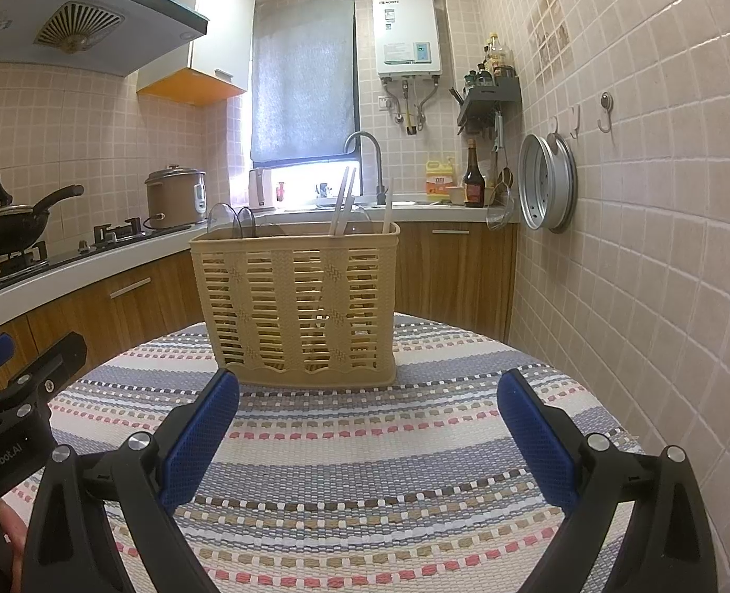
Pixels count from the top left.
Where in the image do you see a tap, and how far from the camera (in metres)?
[380, 175], 1.539 m

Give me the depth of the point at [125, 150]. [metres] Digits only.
1.031

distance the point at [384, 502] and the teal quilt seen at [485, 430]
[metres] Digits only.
not in the image

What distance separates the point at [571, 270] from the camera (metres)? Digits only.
0.658

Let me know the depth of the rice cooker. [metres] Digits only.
1.070

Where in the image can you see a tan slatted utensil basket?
[299, 303]

